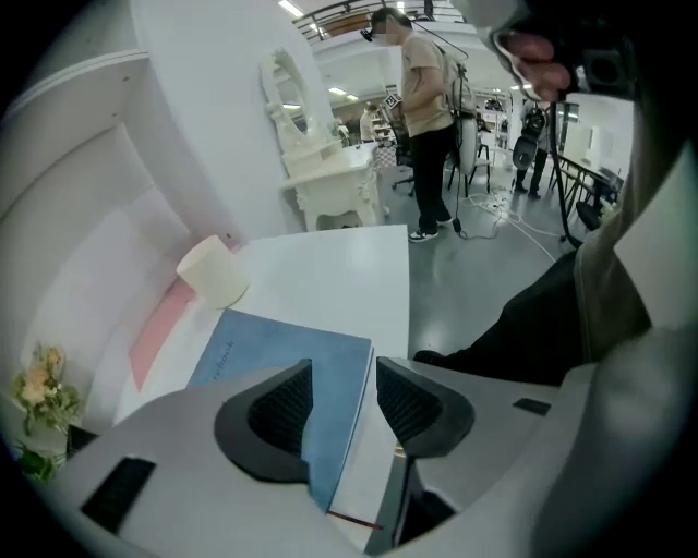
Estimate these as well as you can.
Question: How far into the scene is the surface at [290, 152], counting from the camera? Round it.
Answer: 75 centimetres

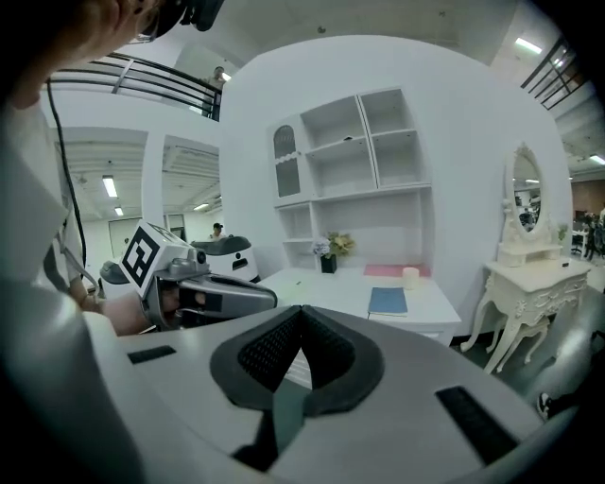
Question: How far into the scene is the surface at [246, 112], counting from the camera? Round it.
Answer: 137 centimetres

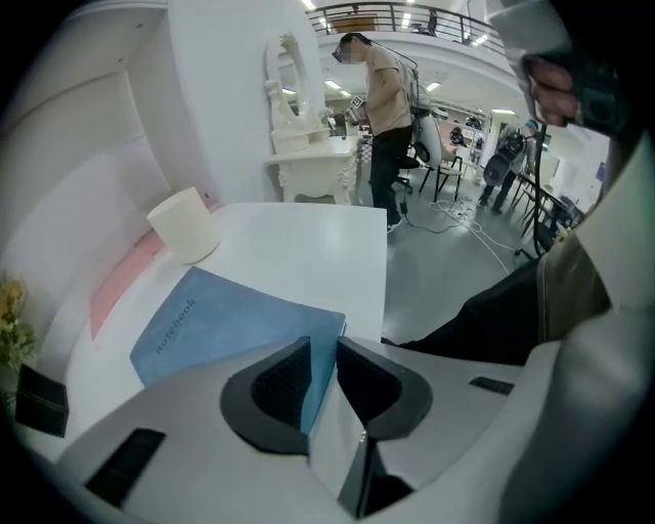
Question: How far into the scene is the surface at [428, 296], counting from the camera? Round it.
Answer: 92 centimetres

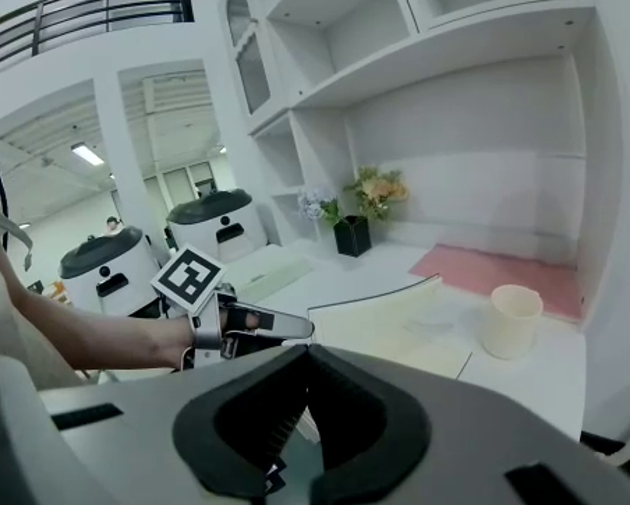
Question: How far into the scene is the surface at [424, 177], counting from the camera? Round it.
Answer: 57 centimetres

